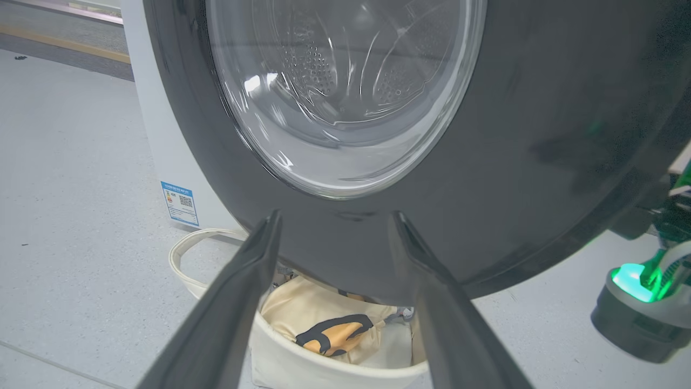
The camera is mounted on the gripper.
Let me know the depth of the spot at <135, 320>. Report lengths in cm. The camera is 44.8 cm from the spot at <135, 320>.
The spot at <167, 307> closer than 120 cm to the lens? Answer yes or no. yes
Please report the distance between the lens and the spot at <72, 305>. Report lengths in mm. That's 439 mm.
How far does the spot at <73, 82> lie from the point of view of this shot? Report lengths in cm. Roughly 104.6 cm.
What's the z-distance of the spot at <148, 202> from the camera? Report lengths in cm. It's roughly 65.0 cm from the lens.
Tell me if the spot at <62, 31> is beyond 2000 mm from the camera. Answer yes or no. no
